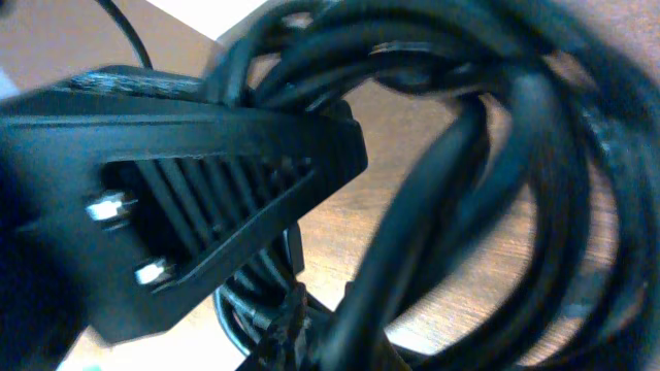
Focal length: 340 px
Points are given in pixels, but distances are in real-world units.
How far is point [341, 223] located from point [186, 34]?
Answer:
755 millimetres
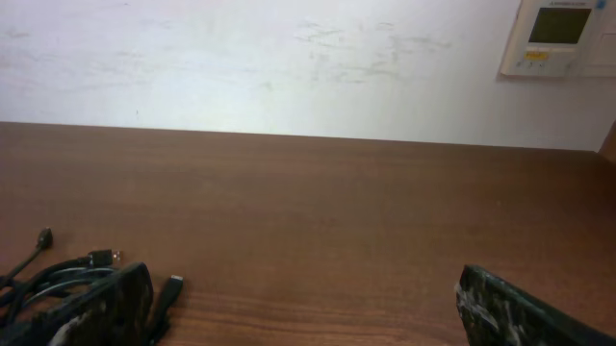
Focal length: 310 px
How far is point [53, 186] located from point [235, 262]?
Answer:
319 millimetres
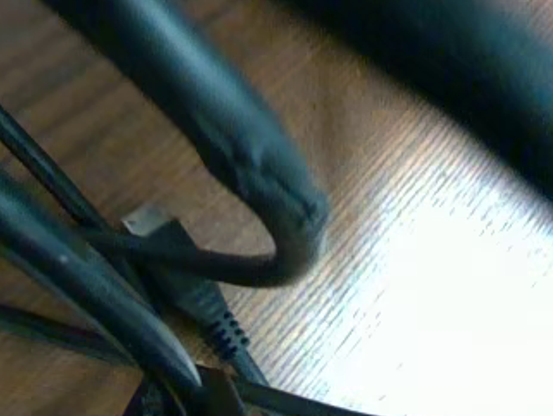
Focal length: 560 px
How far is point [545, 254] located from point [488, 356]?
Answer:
46 millimetres
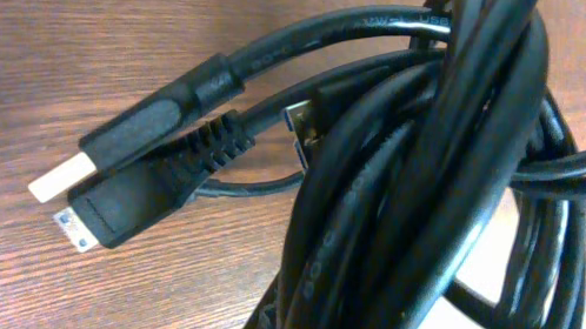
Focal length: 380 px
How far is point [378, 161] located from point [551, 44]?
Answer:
293 millimetres
